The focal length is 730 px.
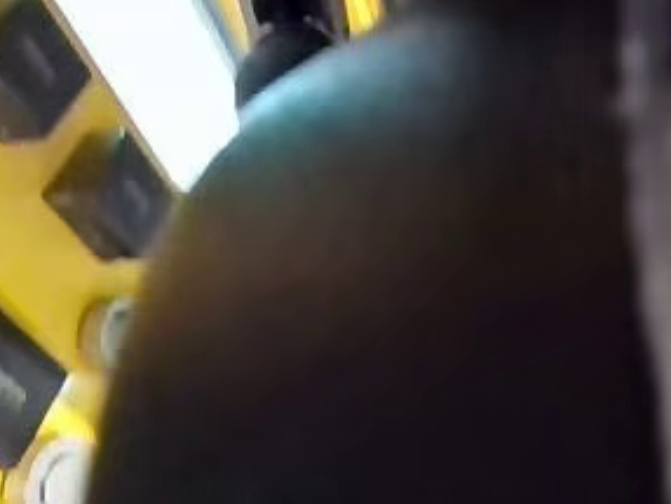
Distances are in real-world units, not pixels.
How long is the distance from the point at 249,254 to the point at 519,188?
23 mm

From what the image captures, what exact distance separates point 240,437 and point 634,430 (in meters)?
0.03

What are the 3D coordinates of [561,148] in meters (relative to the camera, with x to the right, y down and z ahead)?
(0.018, -0.008, 0.056)

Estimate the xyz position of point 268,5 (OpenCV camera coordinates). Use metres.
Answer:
(-0.009, -0.037, 0.115)

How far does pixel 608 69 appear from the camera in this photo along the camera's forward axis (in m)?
0.06

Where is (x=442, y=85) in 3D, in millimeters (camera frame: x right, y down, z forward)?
(9, -14, 62)

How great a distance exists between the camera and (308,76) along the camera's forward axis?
70 millimetres

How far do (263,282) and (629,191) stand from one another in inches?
1.18

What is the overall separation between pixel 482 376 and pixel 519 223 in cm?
1.2

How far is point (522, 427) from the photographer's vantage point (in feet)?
0.16

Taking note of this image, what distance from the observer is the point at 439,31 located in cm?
6.5

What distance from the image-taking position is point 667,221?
56 millimetres

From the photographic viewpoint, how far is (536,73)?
5.9 centimetres

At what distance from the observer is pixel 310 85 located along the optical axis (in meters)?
0.07

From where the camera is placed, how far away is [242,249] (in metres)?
0.07

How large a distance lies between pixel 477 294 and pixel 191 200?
0.03 meters

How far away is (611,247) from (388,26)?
0.103 feet

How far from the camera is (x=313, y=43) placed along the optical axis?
113 mm
